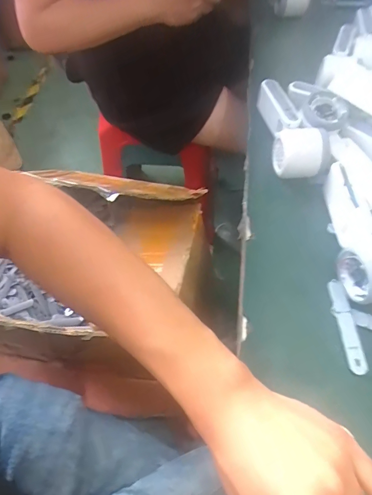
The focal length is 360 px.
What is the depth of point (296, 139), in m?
0.445
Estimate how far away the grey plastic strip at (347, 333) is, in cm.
35.6
